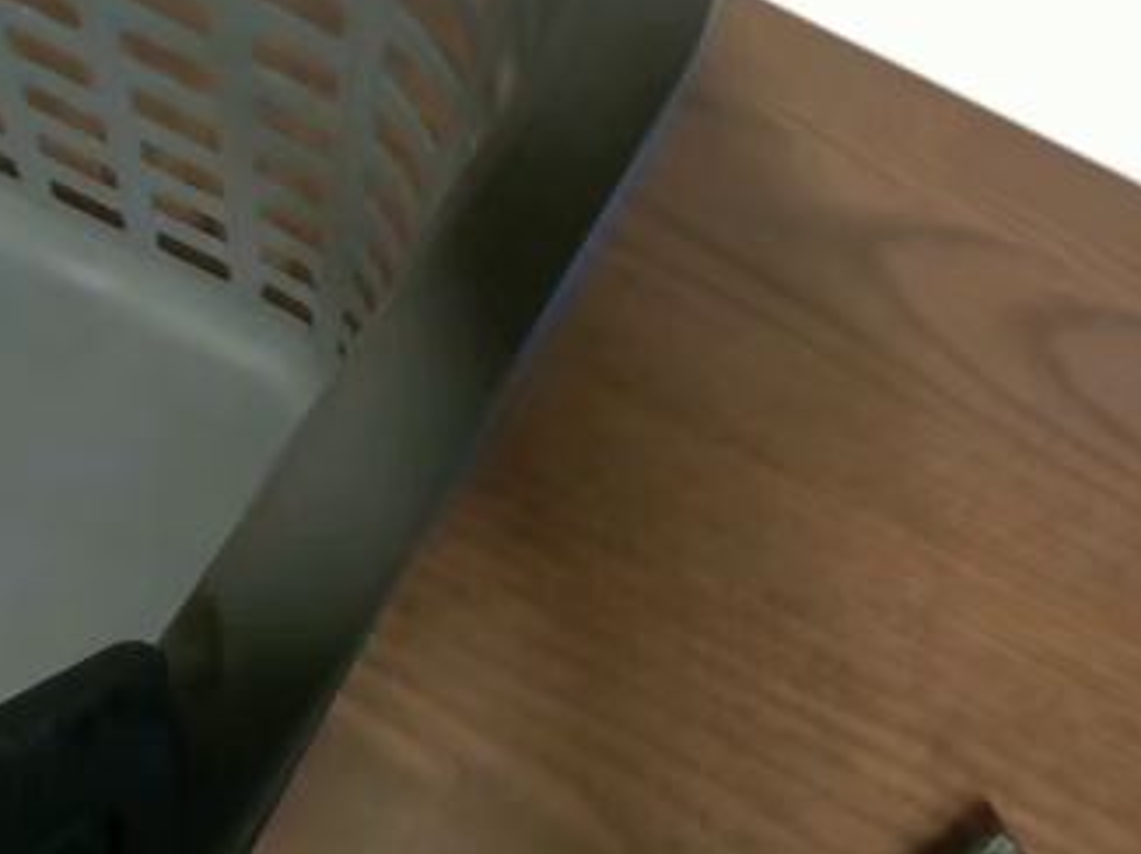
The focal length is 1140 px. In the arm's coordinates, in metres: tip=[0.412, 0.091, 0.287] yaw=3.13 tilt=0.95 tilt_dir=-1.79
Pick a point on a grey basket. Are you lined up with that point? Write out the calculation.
Grey basket: at (145, 1)
Going straight down, the gripper lands at: (428, 831)
Offset right in the image ~ -0.095 m
Offset up in the image ~ 0.164 m
Image right, in the arm's axes = (cos(yaw), sin(yaw)) = (cos(3.13), sin(3.13)) = (-1.000, 0.012)
Image up, in the arm's axes = (-sin(yaw), cos(yaw)) = (-0.012, -1.000)
Move = offset right * image right + offset up * image up = -0.095 * (-1.000, 0.012) + 0.164 * (-0.012, -1.000) = (0.093, -0.165) m
Target = tip + move = (0.412, 0.091) + (0.093, -0.165) = (0.505, -0.074) m
Length of the move = sqrt(0.093**2 + (-0.165)**2) = 0.189 m
Lined up (within 0.02 m)? 0.189 >= 0.02, so no
